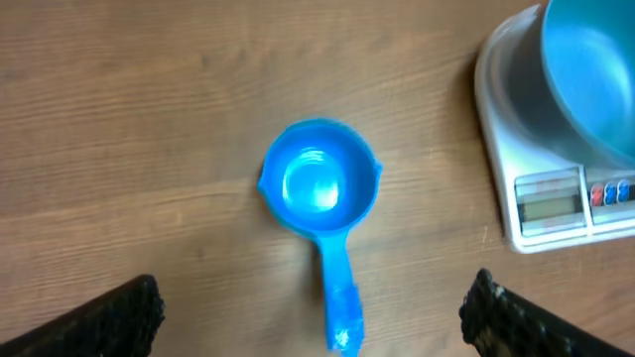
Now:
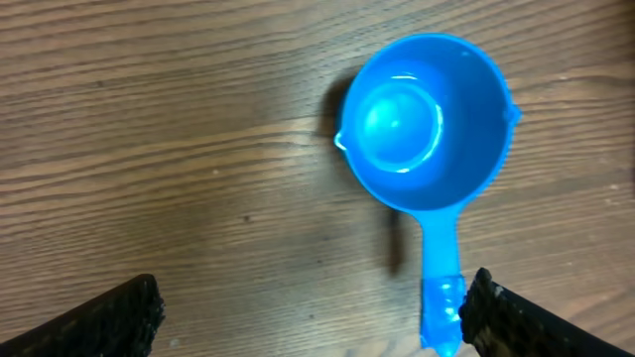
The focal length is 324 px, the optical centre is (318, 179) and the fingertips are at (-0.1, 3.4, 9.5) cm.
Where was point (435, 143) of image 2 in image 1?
[338, 192]
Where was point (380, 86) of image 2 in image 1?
[295, 155]
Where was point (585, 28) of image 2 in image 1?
[440, 119]
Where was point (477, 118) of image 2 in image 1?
[361, 171]
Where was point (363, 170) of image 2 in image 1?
[279, 205]
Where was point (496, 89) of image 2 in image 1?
[366, 150]
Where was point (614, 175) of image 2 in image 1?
[483, 218]
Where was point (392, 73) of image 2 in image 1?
[302, 147]
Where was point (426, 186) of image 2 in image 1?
[328, 218]
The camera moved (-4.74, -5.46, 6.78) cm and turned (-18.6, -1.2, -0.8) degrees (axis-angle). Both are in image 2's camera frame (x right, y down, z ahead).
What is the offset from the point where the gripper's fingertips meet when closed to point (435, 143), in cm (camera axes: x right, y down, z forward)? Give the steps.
Same point in image 1: (338, 192)
Lens distortion: small
Corrected for the turn = (338, 192) rotated by (18.6, 1.2, 0.8) degrees = (346, 85)
Disparity in x = 346 − 435 = -89 px
Pixels from centre = 346 − 318 = 28 px
Depth = (focal length × move right − pixels from centre × move ahead) ÷ disparity = (324 × (-4.74) − 28 × 6.78) ÷ (-89) = (-1535.76 − 189.84) ÷ (-89) = -1725.6 ÷ (-89) = 19.4 cm
Right of the camera = (x − centre x) × depth ÷ focal length = (435 − 318) × 19.4 ÷ 324 = 7.0 cm
Down from the camera = (y − centre y) × depth ÷ focal length = (143 − 179) × 19.4 ÷ 324 = -2.2 cm
Offset = (right, down, depth) − fingertips = (7.0, -2.2, 19.4) − (-0.1, 3.4, 9.5) = (7.1, -5.6, 9.9) cm
Between the fingers? no
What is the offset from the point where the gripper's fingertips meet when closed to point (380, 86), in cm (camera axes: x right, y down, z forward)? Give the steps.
Same point in image 1: (295, 155)
Lens distortion: small
Corrected for the turn = (295, 155) rotated by (18.6, 1.2, 0.8) degrees = (301, 42)
Disparity in x = 301 − 380 = -79 px
Pixels from centre = 301 − 318 = -17 px
Depth = (focal length × move right − pixels from centre × move ahead) ÷ disparity = (324 × (-4.74) − (-17) × 6.78) ÷ (-79) = (-1535.76 − (-115.26)) ÷ (-79) = -1420.5 ÷ (-79) = 18.0 cm
Right of the camera = (x − centre x) × depth ÷ focal length = (380 − 318) × 18.0 ÷ 324 = 3.4 cm
Down from the camera = (y − centre y) × depth ÷ focal length = (86 − 179) × 18.0 ÷ 324 = -5.2 cm
Offset = (right, down, depth) − fingertips = (3.4, -5.2, 18.0) − (-0.1, 3.4, 9.5) = (3.5, -8.6, 8.5) cm
Between the fingers? no
